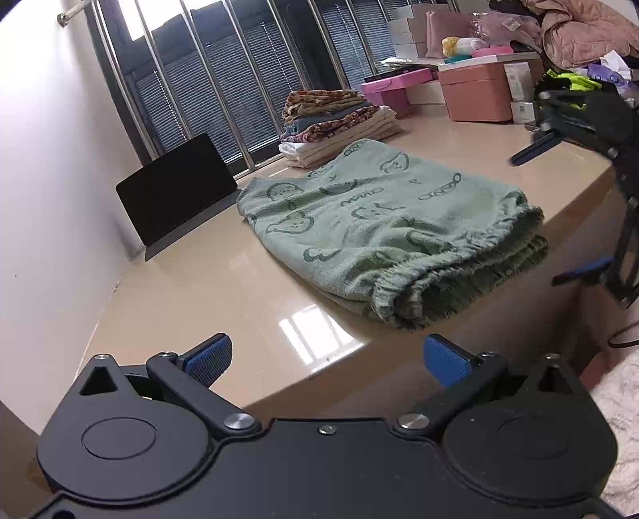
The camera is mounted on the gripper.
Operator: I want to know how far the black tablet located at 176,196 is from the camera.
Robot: 0.691 meters
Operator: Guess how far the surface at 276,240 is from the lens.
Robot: 0.330 meters
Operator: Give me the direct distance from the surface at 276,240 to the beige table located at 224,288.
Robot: 0.086 meters
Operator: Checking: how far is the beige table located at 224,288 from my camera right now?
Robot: 0.339 meters
